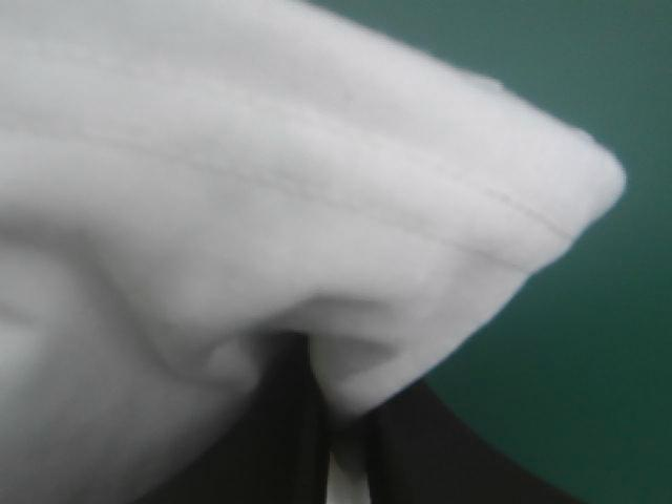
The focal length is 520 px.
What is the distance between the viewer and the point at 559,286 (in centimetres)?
15.2

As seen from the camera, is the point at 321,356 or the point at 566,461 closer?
the point at 321,356

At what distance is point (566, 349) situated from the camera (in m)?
0.16

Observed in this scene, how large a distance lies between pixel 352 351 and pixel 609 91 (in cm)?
10.4

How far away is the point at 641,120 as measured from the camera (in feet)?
0.48

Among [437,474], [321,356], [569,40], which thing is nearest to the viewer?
[437,474]

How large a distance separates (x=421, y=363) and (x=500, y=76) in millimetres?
79

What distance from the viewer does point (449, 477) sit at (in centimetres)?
6.4

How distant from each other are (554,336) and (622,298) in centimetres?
2.4

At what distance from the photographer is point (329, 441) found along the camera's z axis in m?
0.10

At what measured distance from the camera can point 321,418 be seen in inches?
3.51

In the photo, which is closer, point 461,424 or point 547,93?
point 461,424

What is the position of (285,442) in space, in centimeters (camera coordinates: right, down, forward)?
(-0.7, 3.1, 7.4)

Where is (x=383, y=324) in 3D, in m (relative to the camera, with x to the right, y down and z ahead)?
(0.009, 0.018, 0.096)

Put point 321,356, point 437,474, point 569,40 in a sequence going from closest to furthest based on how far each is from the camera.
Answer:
point 437,474 < point 321,356 < point 569,40

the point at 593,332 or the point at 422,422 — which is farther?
the point at 593,332

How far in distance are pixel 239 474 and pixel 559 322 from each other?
0.389 ft

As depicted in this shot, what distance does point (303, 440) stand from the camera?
0.245ft

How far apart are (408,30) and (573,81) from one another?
48mm

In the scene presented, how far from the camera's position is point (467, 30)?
0.13 metres

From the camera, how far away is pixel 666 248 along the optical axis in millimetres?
156

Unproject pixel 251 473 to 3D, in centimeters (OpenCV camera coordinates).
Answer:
(-1.1, 3.1, 6.6)
